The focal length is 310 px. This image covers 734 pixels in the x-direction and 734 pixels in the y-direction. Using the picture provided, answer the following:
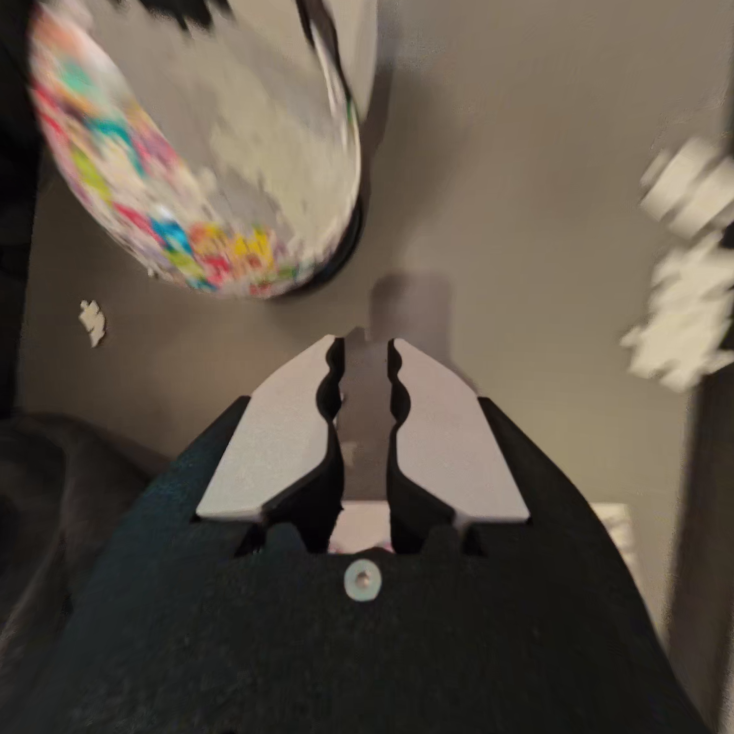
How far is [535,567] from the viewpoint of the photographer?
2.15 inches

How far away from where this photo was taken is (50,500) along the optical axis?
0.787ft

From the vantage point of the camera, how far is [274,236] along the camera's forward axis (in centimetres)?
13.1

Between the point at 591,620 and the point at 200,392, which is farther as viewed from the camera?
the point at 200,392

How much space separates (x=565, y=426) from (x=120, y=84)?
0.224 meters

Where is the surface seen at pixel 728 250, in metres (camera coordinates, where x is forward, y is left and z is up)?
(0.141, -0.165, 0.053)

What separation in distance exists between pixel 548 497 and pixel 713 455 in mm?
142

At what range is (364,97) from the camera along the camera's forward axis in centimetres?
14.6

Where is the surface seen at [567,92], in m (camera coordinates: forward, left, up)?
(0.165, -0.107, 0.147)

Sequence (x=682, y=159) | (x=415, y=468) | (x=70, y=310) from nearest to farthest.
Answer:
(x=415, y=468) < (x=682, y=159) < (x=70, y=310)

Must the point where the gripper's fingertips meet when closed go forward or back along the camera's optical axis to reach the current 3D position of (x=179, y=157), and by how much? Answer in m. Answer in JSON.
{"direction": "back", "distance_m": 0.041}

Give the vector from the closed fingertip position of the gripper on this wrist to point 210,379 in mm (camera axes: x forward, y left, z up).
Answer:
(103, 124, -20)

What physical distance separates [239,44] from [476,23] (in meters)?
0.138

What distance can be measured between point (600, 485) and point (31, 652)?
0.988ft

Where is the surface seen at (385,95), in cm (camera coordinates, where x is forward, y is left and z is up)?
(20.1, -1.2, 17.7)

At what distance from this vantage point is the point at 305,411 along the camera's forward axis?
8.7cm

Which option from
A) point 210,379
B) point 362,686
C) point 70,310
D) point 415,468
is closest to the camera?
point 362,686

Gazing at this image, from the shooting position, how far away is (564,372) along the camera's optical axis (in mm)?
163

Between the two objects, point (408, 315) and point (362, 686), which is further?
point (408, 315)

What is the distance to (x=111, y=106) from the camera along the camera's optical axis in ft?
0.311

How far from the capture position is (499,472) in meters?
0.071

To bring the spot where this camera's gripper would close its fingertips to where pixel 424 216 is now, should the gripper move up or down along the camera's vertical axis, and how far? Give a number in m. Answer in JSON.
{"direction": "up", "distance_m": 0.083}

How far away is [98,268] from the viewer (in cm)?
30.0

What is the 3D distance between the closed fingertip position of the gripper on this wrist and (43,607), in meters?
0.225

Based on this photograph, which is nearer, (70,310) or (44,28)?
(44,28)

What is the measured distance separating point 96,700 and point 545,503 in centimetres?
7.7

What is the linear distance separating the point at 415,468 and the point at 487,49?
24.1 centimetres
